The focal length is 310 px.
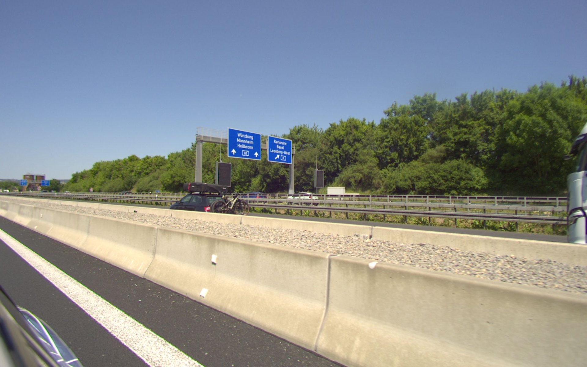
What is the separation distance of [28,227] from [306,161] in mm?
38986

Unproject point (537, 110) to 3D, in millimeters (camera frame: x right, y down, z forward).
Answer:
(22720, -6402, 27827)

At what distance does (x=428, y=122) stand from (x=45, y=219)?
4722cm

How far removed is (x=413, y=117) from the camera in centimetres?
4034

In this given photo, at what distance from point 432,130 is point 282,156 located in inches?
798

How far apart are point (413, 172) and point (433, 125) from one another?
834 cm

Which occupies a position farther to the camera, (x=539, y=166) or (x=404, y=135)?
(x=404, y=135)

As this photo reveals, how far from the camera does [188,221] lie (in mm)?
8359

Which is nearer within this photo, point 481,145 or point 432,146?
point 481,145

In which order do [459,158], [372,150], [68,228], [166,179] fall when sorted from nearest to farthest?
[68,228] → [459,158] → [372,150] → [166,179]

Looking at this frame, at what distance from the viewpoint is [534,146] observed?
92.8 ft

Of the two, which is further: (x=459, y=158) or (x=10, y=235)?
(x=459, y=158)

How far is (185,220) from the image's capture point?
8492mm

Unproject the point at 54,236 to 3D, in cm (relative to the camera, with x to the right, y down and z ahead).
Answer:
(-683, 153, 888)

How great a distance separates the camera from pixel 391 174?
129 feet

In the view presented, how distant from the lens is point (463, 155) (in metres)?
42.8

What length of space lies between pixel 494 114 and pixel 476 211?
2542cm

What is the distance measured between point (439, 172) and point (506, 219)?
23.1 m

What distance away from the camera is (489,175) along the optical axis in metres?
33.6

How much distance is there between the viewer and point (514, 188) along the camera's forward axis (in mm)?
32112

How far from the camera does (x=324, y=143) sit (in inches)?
2038

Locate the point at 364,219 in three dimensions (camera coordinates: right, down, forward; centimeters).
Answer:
(491, 233, 1986)

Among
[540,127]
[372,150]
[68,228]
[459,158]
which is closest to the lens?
[68,228]
